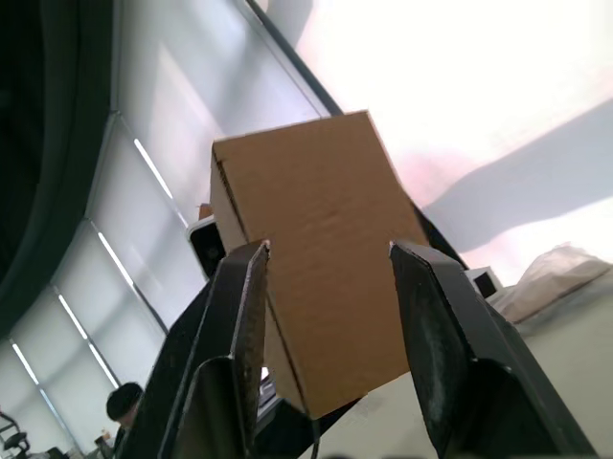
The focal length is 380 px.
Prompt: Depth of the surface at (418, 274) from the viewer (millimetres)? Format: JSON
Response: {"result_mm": 79}

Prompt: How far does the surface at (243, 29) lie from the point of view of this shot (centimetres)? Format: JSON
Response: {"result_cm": 113.2}

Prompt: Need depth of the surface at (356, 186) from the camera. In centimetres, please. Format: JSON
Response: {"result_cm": 13.0}

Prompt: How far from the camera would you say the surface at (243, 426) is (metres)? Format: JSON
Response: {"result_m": 0.065}

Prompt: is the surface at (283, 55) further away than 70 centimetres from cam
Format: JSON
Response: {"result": true}

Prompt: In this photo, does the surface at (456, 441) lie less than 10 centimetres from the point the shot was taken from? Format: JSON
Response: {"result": true}

